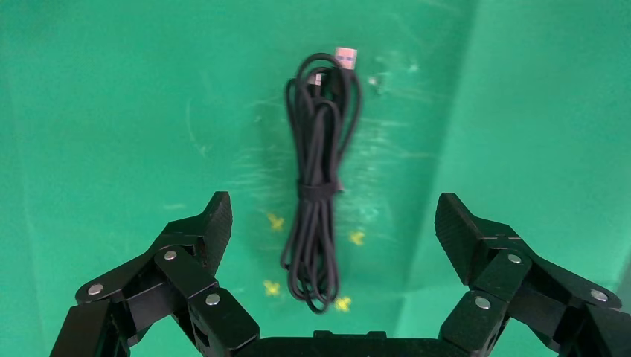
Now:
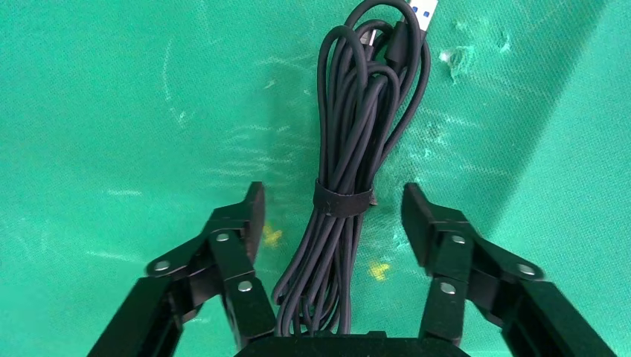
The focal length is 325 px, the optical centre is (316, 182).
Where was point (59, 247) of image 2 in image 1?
[134, 249]
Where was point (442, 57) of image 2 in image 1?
[370, 81]
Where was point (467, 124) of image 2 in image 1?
[398, 125]
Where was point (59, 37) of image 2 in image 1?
[119, 110]
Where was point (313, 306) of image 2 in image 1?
[310, 266]
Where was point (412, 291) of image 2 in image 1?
[383, 249]
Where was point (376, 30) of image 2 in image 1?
[319, 74]
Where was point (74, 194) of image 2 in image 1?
[139, 211]
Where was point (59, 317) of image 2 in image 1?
hidden
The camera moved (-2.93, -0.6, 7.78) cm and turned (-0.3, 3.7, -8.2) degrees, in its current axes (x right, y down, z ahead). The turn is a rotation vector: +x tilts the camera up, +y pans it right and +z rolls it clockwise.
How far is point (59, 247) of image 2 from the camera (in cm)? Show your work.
In image 1: (134, 249)
Lens distortion: small
Corrected for the turn = (134, 249) rotated by (0.3, -3.7, 8.2) degrees = (98, 221)
Parallax in x = 98 − 59 = 39 px
Pixels from centre = 98 − 316 = -218 px
Depth = (focal length × move right − pixels from centre × move ahead) / parallax = (325 × (-2.93) − (-218) × 7.78) / 39 = (-952.25 − (-1696.04)) / 39 = 743.79 / 39 = 19.1 cm
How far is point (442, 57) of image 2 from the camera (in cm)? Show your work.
In image 1: (370, 81)
Lens distortion: small
Corrected for the turn = (370, 81) rotated by (0.3, -3.7, 8.2) degrees = (363, 87)
Parallax in x = 363 − 442 = -79 px
Pixels from centre = 363 − 316 = 47 px
Depth = (focal length × move right − pixels from centre × move ahead) / parallax = (325 × (-2.93) − 47 × 7.78) / (-79) = (-952.25 − 365.66) / (-79) = -1317.91 / (-79) = 16.7 cm
